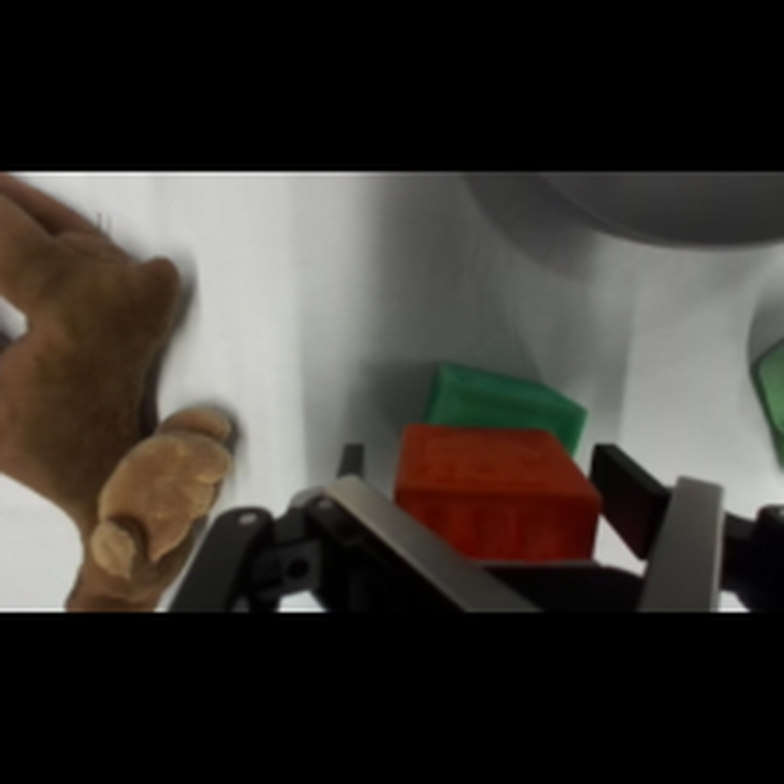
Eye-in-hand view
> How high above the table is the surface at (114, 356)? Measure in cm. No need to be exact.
4
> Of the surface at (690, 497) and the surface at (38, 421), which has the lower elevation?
surface at (38, 421)
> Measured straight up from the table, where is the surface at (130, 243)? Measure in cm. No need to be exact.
0
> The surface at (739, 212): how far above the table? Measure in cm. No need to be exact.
4
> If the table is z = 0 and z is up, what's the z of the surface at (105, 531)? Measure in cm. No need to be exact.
6
